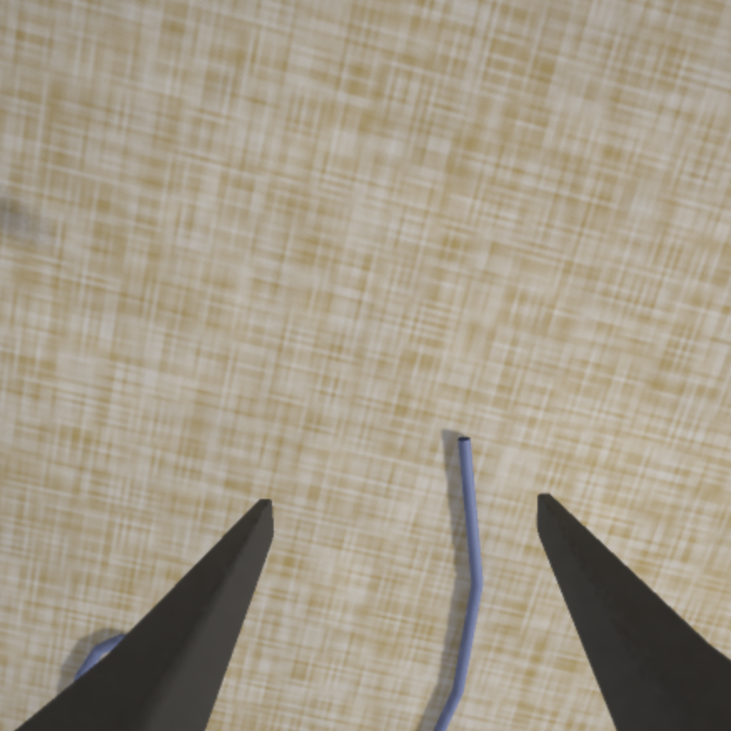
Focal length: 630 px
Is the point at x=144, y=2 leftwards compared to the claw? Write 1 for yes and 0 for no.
1

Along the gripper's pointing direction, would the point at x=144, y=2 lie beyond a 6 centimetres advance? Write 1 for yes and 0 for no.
1

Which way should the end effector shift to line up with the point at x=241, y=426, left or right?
Left.

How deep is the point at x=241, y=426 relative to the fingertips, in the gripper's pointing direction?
Roughly 8.5 centimetres.

